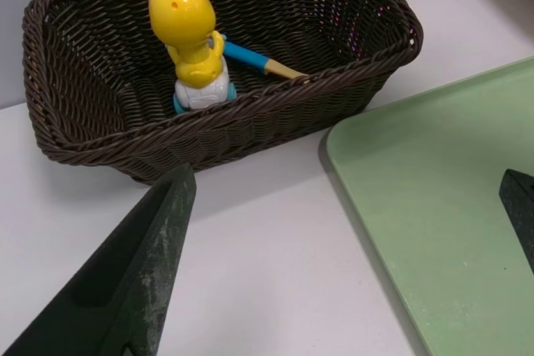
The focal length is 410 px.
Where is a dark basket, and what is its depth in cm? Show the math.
Pixel: (267, 113)
Endpoints: (27, 105), (407, 3)
Span in pixels = √((407 − 27)² + (105 − 3)²) = 393 px
Real span ≈ 30.1 cm
Depth = focal length × real span / span in pixels = 410 × 30.1 / 393 = 31.4 cm
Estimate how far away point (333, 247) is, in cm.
33.7
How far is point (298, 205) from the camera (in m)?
0.36
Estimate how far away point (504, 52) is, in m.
0.45
